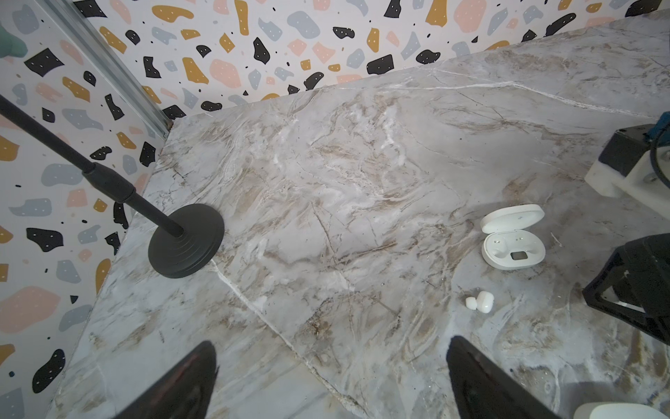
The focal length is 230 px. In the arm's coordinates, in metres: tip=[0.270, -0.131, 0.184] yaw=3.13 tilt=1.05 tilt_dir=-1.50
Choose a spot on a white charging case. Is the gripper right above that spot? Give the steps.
White charging case: at (503, 224)
Going straight down, the gripper lands at: (355, 373)
Offset right in the image: about 0.176 m
Offset up in the image: about 0.126 m
Image right, in the arm's axes = (cos(yaw), sin(yaw)) = (cos(3.13), sin(3.13)) = (-1.000, 0.012)
Image up, in the arm's axes = (-sin(yaw), cos(yaw)) = (-0.012, -1.000)
Move = offset right * image right + offset up * image up = 0.176 * (-1.000, 0.012) + 0.126 * (-0.012, -1.000) = (-0.178, -0.124) m
New position = tip + move = (0.270, -0.131) + (-0.178, -0.124) = (0.092, -0.255) m
Length of the move = sqrt((-0.178)^2 + (-0.124)^2) = 0.217 m
Lined up (within 0.02 m)? 0.217 >= 0.02, so no
